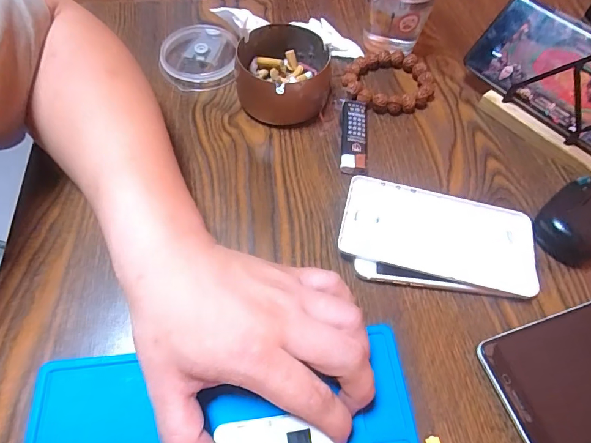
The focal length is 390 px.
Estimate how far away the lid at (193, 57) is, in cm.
39.7
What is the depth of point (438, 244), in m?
0.296
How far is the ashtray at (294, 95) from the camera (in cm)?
36.7
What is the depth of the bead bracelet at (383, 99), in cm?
39.1
